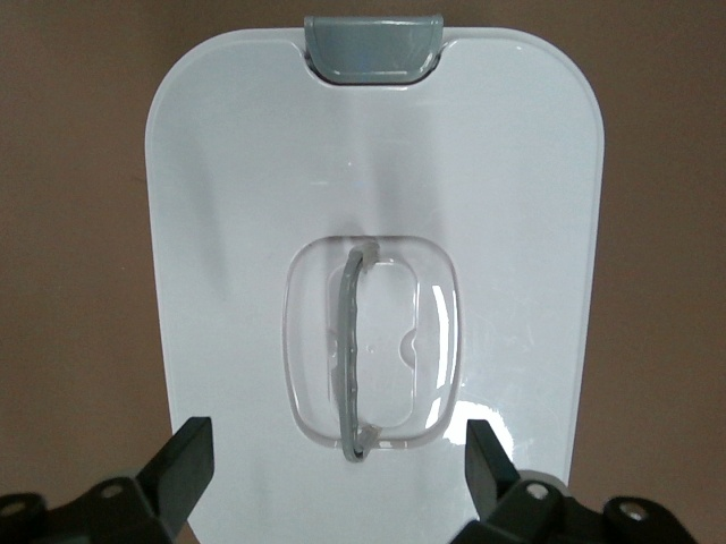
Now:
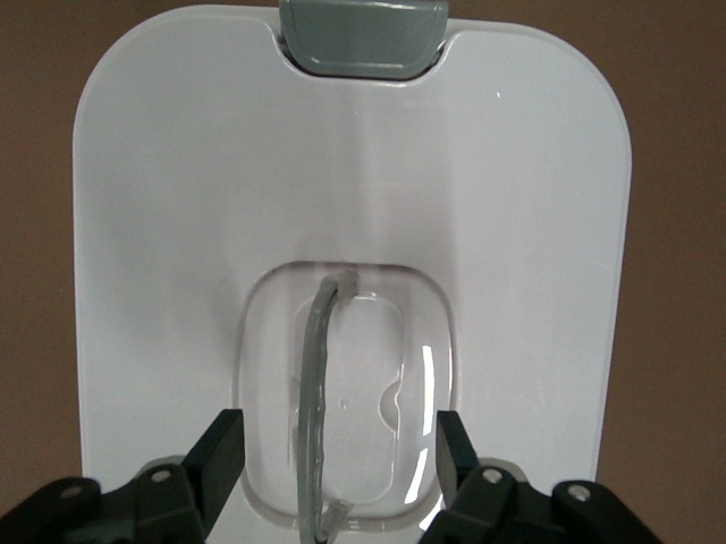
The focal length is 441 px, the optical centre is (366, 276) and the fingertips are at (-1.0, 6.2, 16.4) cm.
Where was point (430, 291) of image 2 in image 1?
[438, 256]
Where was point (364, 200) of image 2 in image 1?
[381, 185]
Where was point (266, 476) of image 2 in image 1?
[312, 409]
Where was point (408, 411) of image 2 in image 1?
[423, 353]
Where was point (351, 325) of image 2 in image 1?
[374, 286]
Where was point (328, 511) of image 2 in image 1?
[362, 432]
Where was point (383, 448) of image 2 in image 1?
[404, 383]
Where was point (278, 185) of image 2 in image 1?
[311, 175]
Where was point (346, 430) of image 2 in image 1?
[374, 370]
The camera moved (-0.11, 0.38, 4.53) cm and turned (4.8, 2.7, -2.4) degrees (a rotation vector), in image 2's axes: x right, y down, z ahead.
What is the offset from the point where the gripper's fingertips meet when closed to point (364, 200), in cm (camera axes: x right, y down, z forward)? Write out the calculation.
Match in image 1: (381, 185)
Lens distortion: small
Corrected for the turn = (381, 185) rotated by (-4.8, -2.7, 2.4) degrees = (363, 223)
Disparity in y = 223 − 200 = 23 px
Pixels from centre = 223 − 276 = -53 px
Depth = (focal length × move down − pixels from centre × move ahead) / disparity = (441 × 0.38 − (-53) × 4.53) / 23 = (167.58 − (-240.09)) / 23 = 407.67 / 23 = 17.7 cm
Right of the camera = (x − centre x) × depth / focal length = (364 − 366) × 17.7 / 441 = -0.1 cm
Down from the camera = (y − centre y) × depth / focal length = (200 − 276) × 17.7 / 441 = -3.1 cm
From the fingertips = (right, down, depth) − fingertips = (-0.1, -3.1, 17.7) − (-1.0, 6.2, 16.4) = (0.9, -9.3, 1.3) cm
Between the fingers? no
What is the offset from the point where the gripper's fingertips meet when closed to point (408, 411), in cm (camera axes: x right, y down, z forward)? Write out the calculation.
Match in image 1: (423, 353)
Lens distortion: small
Corrected for the turn = (423, 353) rotated by (-4.8, -2.7, 2.4) degrees = (399, 393)
Disparity in y = 393 − 411 = -18 px
Pixels from centre = 393 − 276 = 117 px
Depth = (focal length × move down − pixels from centre × move ahead) / disparity = (441 × 0.38 − 117 × 4.53) / (-18) = (167.58 − 530.01) / (-18) = -362.43 / (-18) = 20.1 cm
Right of the camera = (x − centre x) × depth / focal length = (408 − 366) × 20.1 / 441 = 1.9 cm
Down from the camera = (y − centre y) × depth / focal length = (411 − 276) × 20.1 / 441 = 6.2 cm
From the fingertips = (right, down, depth) − fingertips = (1.9, 6.2, 20.1) − (-1.0, 6.2, 16.4) = (2.9, 0.0, 3.7) cm
Between the fingers? no
